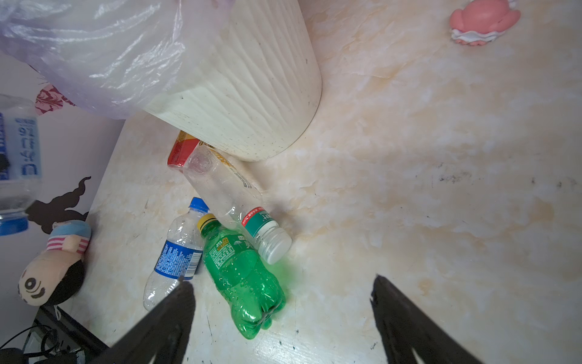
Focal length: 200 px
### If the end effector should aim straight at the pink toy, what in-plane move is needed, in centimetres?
21.6 centimetres right; 12.8 centimetres up.

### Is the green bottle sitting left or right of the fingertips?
Left.

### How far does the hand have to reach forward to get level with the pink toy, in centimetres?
About 21.5 centimetres.

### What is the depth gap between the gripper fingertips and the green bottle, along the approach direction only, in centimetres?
About 9.0 centimetres.

